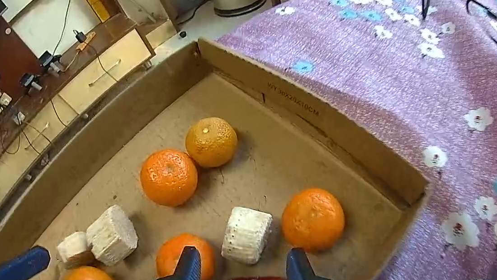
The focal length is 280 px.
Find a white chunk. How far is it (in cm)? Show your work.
Position in the image: (247, 234)
Edges: (238, 261), (253, 209)
Apparent size = sqrt((253 - 238)^2 + (261 - 209)^2) = 54 px
Physical size: about 2.8 cm
Distance from the camera = focal length * physical size / apparent size = 280 * 2.8 / 54 = 14.5 cm
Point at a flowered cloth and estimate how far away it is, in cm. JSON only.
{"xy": [472, 96], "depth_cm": 16.7}
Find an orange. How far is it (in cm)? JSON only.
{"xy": [312, 219], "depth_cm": 13.7}
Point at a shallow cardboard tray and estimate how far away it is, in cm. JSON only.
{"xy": [336, 123], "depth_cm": 15.1}
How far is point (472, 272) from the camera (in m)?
0.12
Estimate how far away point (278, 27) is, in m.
0.25
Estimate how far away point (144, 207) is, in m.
0.19
